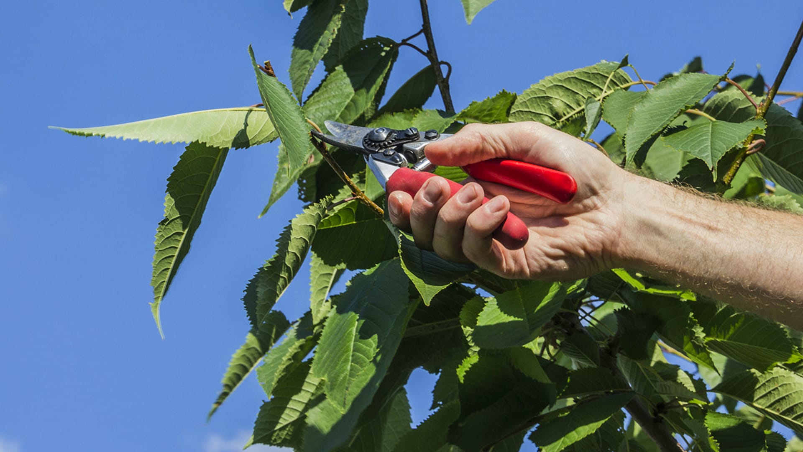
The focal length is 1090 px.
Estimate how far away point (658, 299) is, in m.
0.859
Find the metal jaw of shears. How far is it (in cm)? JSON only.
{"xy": [383, 146], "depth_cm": 84.7}
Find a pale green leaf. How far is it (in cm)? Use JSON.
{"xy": [194, 128], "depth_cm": 85.7}
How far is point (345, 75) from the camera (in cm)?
100.1
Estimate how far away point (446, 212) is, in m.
0.767
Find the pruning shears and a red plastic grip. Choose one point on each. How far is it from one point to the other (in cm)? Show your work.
Pruning shears: pixel (411, 178), depth ≈ 79.9 cm
Red plastic grip: pixel (502, 234), depth ≈ 75.5 cm
Difference across the image ≈ 7.4 cm
Depth difference = 79.9 - 75.5 = 4.4 cm
Distance = sqrt(difference across the image^2 + depth difference^2) = sqrt(7.4^2 + 4.4^2) = 8.6 cm
